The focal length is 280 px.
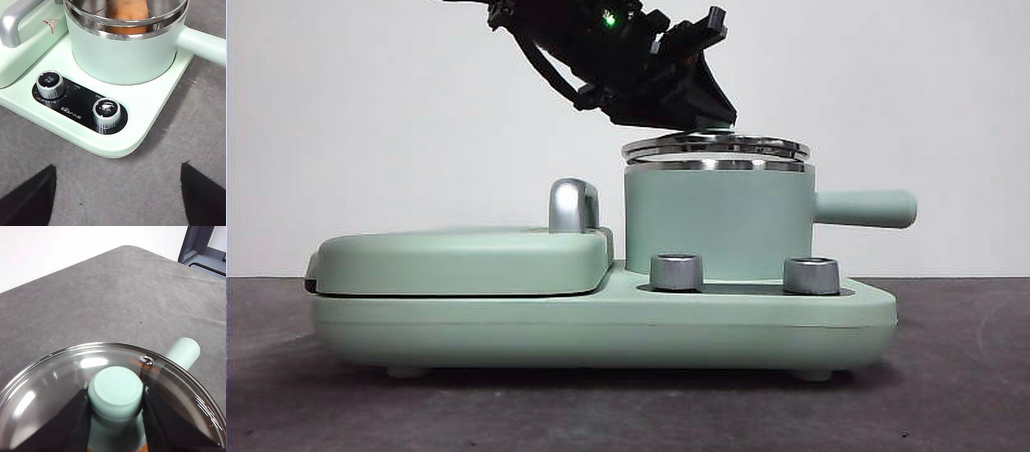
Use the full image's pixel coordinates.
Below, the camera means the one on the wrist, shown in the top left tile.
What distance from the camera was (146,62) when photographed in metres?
0.35

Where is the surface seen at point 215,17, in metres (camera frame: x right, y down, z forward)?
(0.199, -0.186, 0.545)

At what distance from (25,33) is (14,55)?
0.03m

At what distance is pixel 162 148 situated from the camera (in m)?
0.39

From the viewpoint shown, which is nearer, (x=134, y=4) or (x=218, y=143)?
(x=134, y=4)

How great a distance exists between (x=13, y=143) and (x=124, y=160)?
15.4 centimetres

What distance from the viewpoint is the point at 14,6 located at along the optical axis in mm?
360

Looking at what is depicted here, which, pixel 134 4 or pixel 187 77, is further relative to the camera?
pixel 187 77

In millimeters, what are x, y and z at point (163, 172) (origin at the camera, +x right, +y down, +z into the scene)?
(66, 77, 367)

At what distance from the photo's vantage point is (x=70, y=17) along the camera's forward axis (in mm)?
334

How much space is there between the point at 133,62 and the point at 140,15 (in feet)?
0.19

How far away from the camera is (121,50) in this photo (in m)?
0.33

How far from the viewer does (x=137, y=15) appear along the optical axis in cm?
34.3

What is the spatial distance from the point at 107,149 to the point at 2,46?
19.4 cm

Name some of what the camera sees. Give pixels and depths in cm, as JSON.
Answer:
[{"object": "steamer", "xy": [125, 49], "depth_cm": 32.6}, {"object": "orange-brown potato", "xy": [127, 6], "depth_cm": 34.6}]

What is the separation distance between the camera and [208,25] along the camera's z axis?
0.53 m

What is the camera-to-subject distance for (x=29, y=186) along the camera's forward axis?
0.330 ft

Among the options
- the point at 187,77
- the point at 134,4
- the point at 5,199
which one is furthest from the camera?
the point at 187,77
